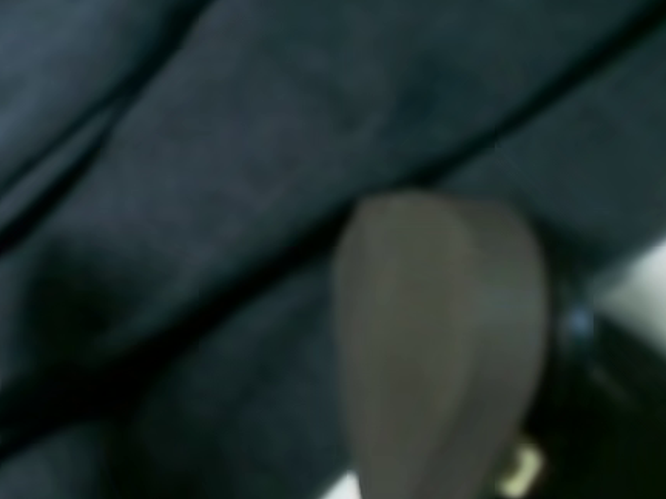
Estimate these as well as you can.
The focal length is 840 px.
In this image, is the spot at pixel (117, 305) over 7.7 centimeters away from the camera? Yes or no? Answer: yes
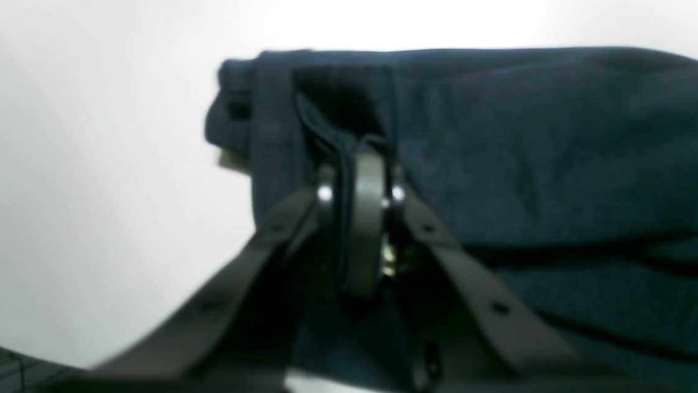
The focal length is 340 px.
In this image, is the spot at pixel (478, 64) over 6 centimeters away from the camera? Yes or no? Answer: yes
